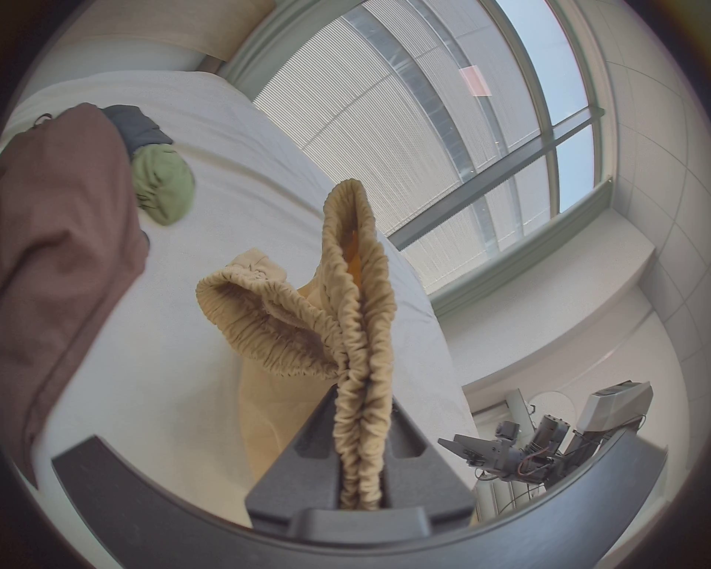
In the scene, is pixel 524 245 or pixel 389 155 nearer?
pixel 389 155

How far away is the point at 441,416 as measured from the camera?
0.51 m

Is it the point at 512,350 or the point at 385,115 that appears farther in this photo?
the point at 512,350

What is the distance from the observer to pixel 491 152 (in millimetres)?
1072

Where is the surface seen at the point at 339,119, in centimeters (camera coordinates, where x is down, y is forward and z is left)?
(-94.9, 88.8, 9.2)

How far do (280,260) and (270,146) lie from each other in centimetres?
52.5

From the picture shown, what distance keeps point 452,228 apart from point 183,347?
1.67 meters

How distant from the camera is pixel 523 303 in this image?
1.54 m

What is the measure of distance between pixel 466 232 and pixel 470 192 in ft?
1.18

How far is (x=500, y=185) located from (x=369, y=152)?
104.3 centimetres

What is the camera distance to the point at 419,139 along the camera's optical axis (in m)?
1.01

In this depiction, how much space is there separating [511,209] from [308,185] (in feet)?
5.53

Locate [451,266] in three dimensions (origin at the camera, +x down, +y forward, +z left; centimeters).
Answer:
(-17.9, 169.1, -90.2)

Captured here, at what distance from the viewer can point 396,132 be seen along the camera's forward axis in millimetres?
974

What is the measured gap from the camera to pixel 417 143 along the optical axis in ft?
3.38

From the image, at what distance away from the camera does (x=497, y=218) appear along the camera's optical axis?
1370mm

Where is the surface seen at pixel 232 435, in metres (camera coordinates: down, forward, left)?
(0.150, 0.139, 0.122)

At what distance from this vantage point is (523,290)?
1.58m

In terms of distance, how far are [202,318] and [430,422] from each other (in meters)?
0.57

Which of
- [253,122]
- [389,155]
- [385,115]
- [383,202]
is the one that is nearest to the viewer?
[253,122]

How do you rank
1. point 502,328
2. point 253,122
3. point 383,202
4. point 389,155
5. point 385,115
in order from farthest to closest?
1. point 502,328
2. point 383,202
3. point 389,155
4. point 385,115
5. point 253,122

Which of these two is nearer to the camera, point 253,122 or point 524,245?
point 253,122

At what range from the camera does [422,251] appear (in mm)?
1542
